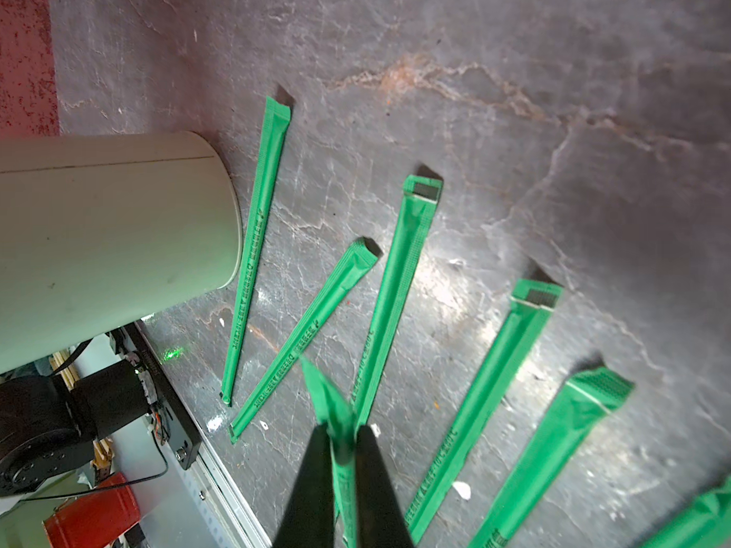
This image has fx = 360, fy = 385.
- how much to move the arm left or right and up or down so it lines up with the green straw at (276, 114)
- 3.6 cm to the left, 6.4 cm up
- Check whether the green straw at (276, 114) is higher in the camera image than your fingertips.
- yes
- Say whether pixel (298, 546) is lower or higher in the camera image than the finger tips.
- lower
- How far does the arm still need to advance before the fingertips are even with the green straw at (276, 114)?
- 12.2 cm
